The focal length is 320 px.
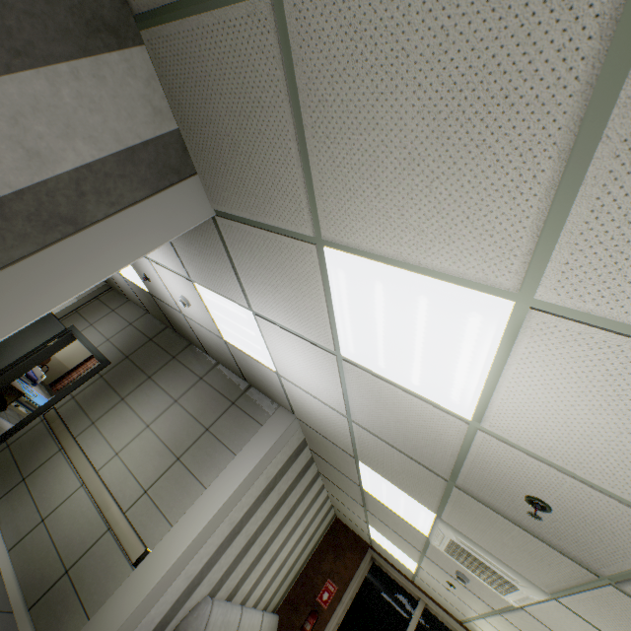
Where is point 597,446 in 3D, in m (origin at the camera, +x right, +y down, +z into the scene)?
(1.26, 0.58, 1.41)

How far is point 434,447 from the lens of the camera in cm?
237

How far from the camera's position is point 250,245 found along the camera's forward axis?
222 centimetres

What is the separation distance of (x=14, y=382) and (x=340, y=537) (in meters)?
7.91

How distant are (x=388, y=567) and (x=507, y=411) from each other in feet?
23.9

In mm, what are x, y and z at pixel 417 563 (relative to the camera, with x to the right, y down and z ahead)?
(1730, 4203, 5348)

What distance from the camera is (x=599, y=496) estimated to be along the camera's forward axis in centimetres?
160

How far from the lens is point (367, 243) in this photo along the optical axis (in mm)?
1514

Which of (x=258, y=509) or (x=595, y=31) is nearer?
(x=595, y=31)

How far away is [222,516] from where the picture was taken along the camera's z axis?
12.2 ft

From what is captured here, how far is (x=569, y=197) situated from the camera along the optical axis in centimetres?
92

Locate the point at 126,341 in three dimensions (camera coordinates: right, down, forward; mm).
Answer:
(-3593, 497, 6004)

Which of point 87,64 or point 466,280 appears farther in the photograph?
point 87,64

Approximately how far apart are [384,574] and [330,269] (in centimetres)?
803

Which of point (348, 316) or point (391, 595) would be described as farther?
point (391, 595)

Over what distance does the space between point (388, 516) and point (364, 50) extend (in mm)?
5184

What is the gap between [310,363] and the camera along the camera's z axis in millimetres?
2857

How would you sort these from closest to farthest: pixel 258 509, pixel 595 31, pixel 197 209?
pixel 595 31
pixel 197 209
pixel 258 509

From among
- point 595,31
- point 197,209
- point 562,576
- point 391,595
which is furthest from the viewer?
point 391,595

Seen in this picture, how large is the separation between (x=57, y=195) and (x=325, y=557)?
8463 mm

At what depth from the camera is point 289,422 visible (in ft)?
13.9

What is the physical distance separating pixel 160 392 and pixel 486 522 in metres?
4.57

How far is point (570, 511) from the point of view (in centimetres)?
182
